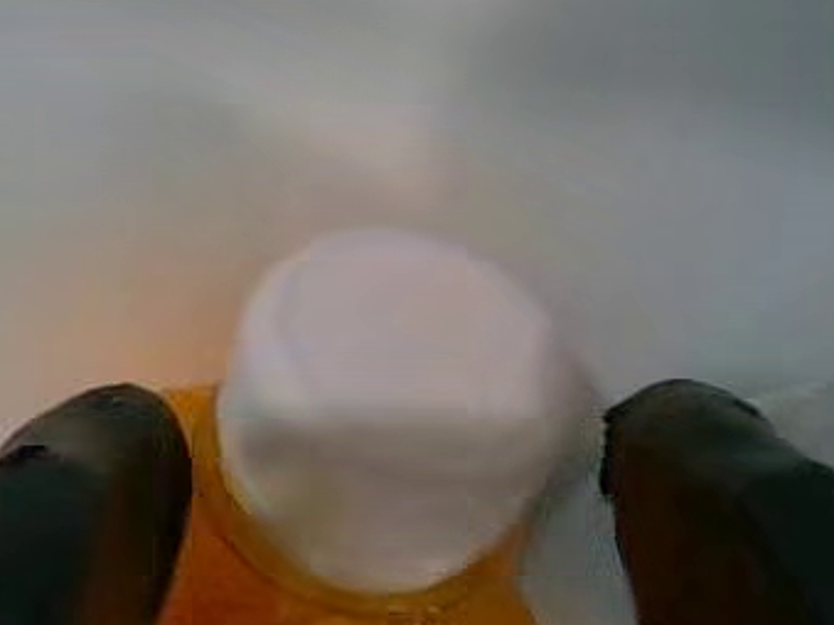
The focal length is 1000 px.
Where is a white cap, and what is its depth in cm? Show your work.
Position in the image: (399, 404)
Edge pixels: (280, 544), (492, 266)
Apparent span = √((492 − 280)² + (544 − 266)²) = 350 px
Actual span ≈ 3.3 cm
Depth = focal length × actual span / apparent span = 1000 × 3.3 / 350 = 9.4 cm
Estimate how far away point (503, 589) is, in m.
0.10
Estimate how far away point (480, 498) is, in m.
0.09
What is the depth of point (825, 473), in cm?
7.7
